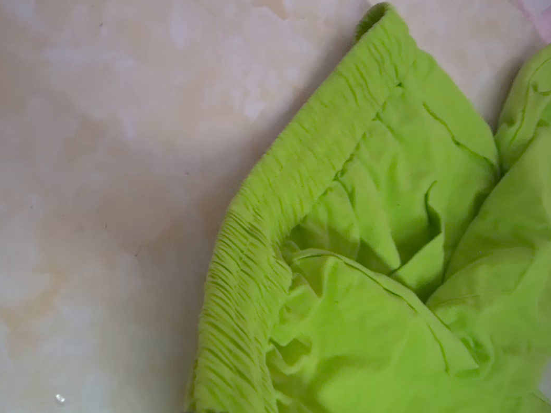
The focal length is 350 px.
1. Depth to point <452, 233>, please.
Its depth is about 34.7 cm.
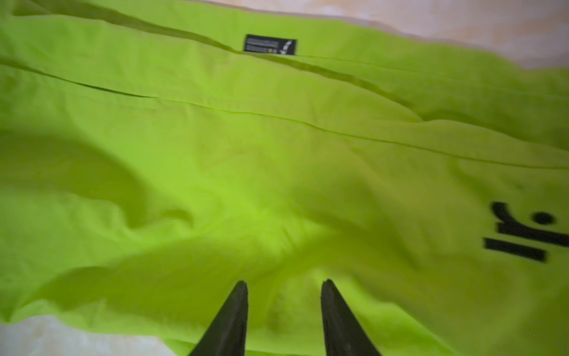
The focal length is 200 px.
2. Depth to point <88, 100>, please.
Its depth is about 15.7 cm.
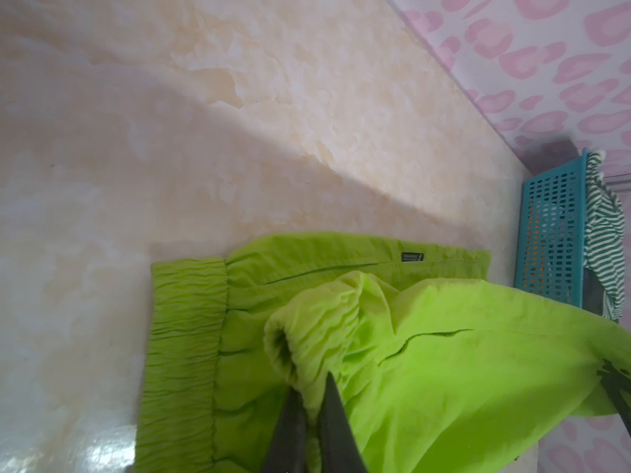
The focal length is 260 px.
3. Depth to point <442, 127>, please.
Its depth is about 41.2 cm.
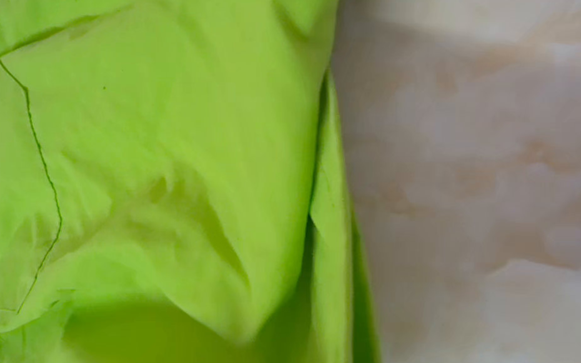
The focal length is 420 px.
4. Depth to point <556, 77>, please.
Its depth is about 11.9 cm.
